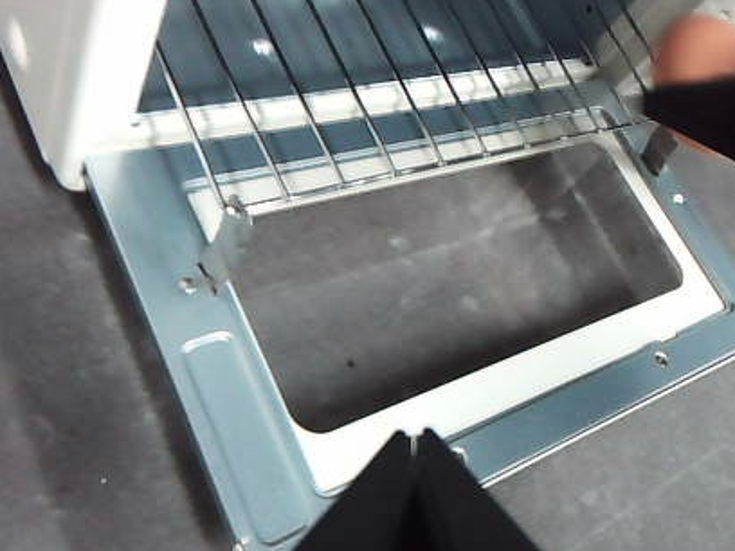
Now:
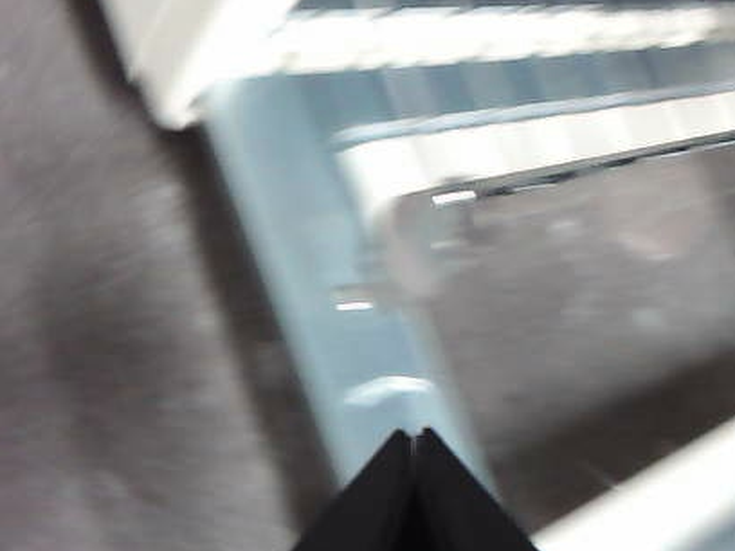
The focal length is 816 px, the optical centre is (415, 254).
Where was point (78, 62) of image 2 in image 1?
[19, 159]
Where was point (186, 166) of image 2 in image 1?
[96, 220]
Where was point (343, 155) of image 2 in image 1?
[194, 195]
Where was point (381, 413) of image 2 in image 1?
[209, 357]
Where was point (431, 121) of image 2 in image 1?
[268, 169]
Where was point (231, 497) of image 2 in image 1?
[127, 431]
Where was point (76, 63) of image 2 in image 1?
[18, 160]
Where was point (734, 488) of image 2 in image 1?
[501, 406]
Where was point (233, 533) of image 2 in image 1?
[129, 454]
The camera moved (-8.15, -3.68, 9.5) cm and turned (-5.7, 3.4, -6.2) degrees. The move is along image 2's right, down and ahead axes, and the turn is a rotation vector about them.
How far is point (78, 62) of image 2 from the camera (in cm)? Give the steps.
In image 1: (19, 159)
Lens distortion: small
Corrected for the turn = (19, 159) rotated by (5.7, -3.4, 6.2) degrees = (-33, 24)
Shift in x = -33 - 78 = -111 px
Pixels from centre = -33 - 415 = -448 px
Depth = (focal length · move right - pixels from centre · move ahead) / shift = (816 · (-8.15) - (-448) · 9.5) / (-111) = (-6650.4 - (-4256)) / (-111) = -2394.4 / (-111) = 21.6 cm
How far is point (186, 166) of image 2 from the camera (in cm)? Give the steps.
In image 1: (96, 220)
Lens distortion: small
Corrected for the turn = (96, 220) rotated by (5.7, -3.4, 6.2) degrees = (45, 98)
Shift in x = 45 - 186 = -141 px
Pixels from centre = 45 - 415 = -370 px
Depth = (focal length · move right - pixels from centre · move ahead) / shift = (816 · (-8.15) - (-370) · 9.5) / (-141) = (-6650.4 - (-3515)) / (-141) = -3135.4 / (-141) = 22.2 cm
